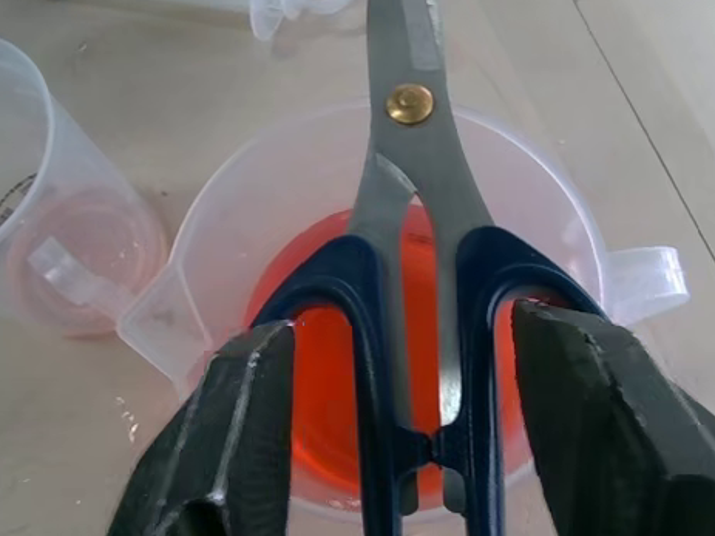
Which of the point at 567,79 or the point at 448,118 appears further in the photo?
the point at 567,79

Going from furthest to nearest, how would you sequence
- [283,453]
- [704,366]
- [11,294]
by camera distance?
[704,366]
[11,294]
[283,453]

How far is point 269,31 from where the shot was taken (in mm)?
256

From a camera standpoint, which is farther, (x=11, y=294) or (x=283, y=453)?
(x=11, y=294)

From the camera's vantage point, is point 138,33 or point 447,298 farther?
point 138,33

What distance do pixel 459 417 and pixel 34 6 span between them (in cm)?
28.2

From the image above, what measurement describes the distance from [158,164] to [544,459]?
20.2 cm

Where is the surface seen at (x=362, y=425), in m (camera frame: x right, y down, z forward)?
(0.001, 0.024, 0.089)

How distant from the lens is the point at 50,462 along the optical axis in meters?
0.21

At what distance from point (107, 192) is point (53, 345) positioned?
6.4 cm

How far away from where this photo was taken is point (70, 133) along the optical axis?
0.580 feet

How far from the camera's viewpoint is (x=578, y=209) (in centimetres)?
12.1

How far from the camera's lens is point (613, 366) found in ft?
0.23

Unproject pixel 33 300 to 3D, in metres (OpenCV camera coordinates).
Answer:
(-0.098, 0.010, 0.180)

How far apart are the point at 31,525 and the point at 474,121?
0.19 m

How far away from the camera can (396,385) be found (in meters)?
0.09

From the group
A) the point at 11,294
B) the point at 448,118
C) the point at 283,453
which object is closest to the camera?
the point at 283,453

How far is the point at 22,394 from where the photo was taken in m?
0.21

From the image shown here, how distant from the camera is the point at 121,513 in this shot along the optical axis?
0.206 ft

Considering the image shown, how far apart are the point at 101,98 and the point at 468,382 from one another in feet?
0.74

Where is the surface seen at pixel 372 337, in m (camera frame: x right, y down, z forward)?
(0.002, 0.011, 0.092)

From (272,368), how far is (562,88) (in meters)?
0.21

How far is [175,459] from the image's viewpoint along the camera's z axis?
64 millimetres
